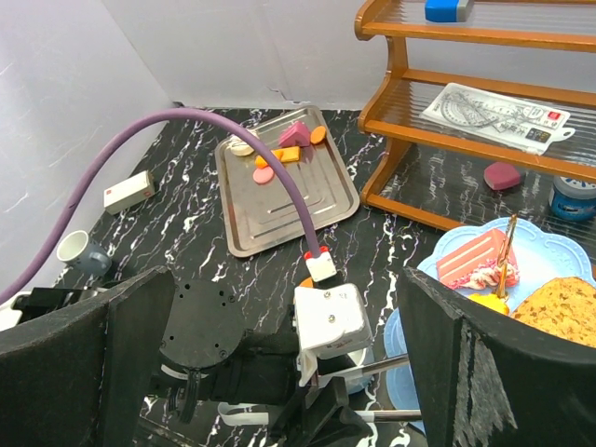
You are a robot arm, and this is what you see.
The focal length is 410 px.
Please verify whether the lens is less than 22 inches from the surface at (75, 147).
No.
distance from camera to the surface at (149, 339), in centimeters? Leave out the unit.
12.7
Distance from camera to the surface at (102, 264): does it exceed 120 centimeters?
No.
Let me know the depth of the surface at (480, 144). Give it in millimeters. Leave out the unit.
527
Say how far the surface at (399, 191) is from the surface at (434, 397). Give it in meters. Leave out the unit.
0.641
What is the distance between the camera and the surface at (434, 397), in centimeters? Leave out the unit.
10.8
